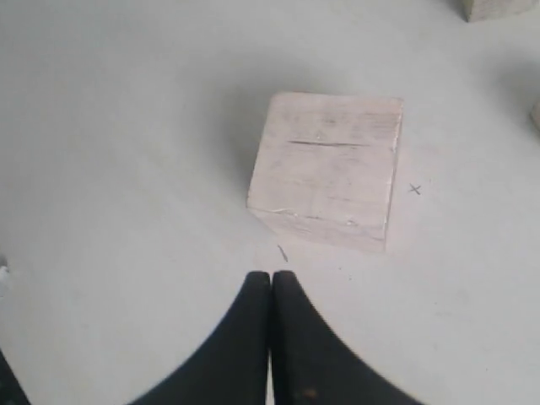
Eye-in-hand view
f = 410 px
Q1. Which direction and how far sideways to align the fingertips with the mid-size pale unpainted wood cube seen at (x=323, y=179) in cm?
A1. right by 3.3

Q2. How far is the mid-size pale unpainted wood cube seen at (x=323, y=179) in front of your fingers, counting only the gripper's forward direction in cm? Leave out the unit.
A2. 11.7

